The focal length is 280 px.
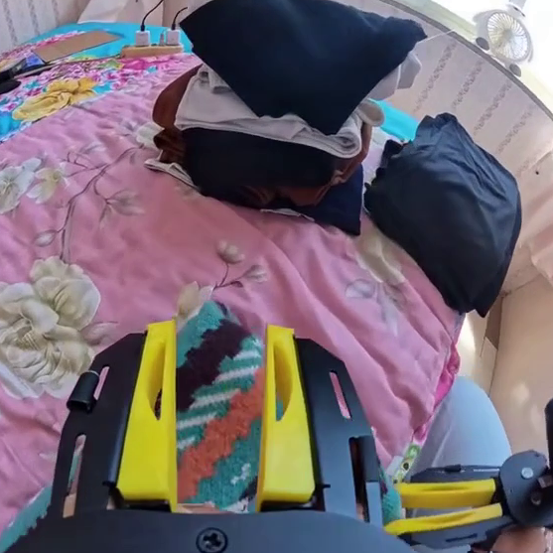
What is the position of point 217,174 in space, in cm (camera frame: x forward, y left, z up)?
(36.9, 7.5, 14.2)

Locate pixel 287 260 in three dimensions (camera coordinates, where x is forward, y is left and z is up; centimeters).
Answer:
(35.0, -1.4, 2.0)

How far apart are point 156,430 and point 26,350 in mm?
295

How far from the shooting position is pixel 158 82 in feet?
1.892

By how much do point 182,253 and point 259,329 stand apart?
0.431 ft

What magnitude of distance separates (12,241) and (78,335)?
0.192m

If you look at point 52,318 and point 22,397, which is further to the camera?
point 52,318

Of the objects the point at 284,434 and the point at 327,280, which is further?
the point at 327,280

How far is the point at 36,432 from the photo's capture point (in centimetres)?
18.6

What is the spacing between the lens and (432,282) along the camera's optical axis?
0.441 metres

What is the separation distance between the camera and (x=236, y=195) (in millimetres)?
382

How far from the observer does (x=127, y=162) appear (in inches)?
15.43

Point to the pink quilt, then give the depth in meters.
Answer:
[70, 233], 0.305 meters

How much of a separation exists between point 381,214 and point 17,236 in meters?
0.548

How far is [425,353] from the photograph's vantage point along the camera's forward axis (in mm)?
360

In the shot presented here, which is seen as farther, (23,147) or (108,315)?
(23,147)

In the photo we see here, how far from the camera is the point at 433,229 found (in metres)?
0.408

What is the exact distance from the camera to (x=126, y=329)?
0.869 ft
